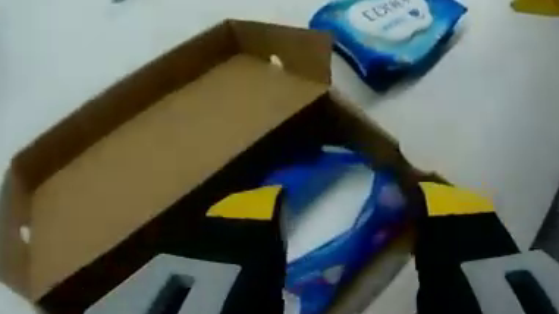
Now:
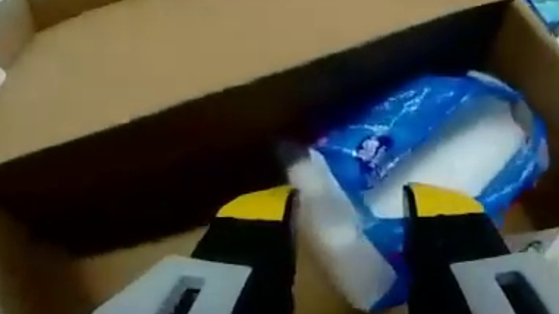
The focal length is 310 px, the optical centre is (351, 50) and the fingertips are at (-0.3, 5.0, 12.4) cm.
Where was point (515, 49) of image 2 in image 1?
[348, 124]
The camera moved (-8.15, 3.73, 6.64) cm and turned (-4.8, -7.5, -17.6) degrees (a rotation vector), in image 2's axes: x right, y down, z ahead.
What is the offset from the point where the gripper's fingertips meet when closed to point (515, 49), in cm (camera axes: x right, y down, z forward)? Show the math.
Match in image 1: (348, 124)
Lens distortion: too large to triangulate
Depth by eye ≈ 15.9 cm
Right of the camera ≈ 9.3 cm
Down from the camera ≈ -0.1 cm
From the fingertips = (right, down, depth) − fingertips = (9.3, -0.1, 15.9) − (-0.3, 5.0, 12.4) = (9.6, -5.1, 3.5) cm
Between the fingers? no
